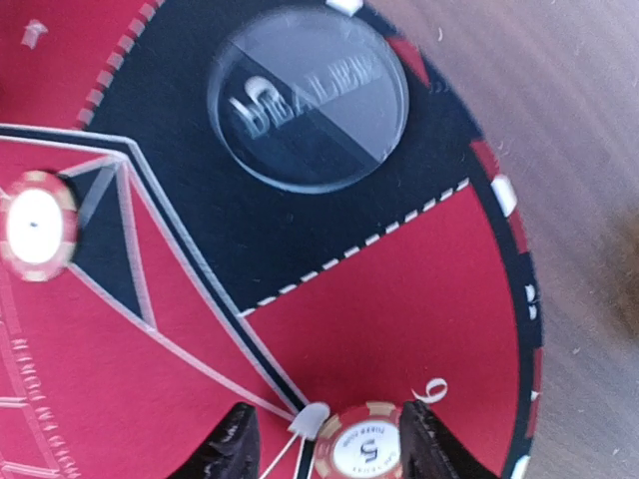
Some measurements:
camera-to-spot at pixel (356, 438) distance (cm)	10.4
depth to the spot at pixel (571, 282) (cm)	11.9
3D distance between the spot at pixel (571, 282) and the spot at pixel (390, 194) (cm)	9.2
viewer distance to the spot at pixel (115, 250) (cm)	9.8
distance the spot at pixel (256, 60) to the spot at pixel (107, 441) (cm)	15.0
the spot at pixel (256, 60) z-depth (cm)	9.8
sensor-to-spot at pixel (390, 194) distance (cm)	10.7
